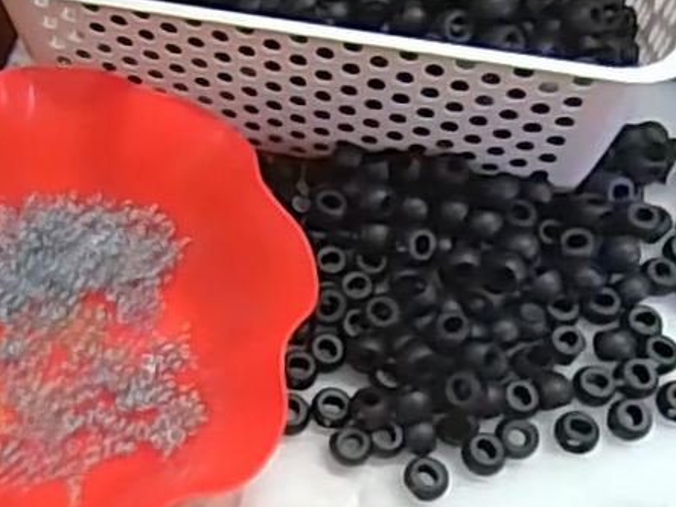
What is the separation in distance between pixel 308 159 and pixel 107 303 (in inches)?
4.88

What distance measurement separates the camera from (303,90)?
1.444 feet

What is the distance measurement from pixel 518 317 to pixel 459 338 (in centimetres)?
3.7

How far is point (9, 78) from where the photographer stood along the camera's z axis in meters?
0.44

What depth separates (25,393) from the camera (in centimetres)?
41.5

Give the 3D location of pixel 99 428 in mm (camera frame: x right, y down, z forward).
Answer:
(-104, 76, 417)

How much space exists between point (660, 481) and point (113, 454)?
0.23 meters

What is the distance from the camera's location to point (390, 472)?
0.42 m

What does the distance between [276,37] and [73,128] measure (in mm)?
107

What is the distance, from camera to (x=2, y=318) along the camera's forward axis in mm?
432

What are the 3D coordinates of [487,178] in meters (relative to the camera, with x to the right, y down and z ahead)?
(0.067, -0.034, 0.465)

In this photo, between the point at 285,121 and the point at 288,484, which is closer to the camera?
the point at 288,484

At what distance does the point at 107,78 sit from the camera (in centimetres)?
43.4

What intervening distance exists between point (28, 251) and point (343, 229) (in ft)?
0.48

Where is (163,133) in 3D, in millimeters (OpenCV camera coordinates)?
(-79, -54, 437)

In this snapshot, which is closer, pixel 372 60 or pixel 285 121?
pixel 372 60

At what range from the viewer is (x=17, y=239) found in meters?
0.44

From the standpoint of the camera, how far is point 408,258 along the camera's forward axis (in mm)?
454

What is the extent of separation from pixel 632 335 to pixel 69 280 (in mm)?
253

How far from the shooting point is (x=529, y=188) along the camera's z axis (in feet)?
1.53
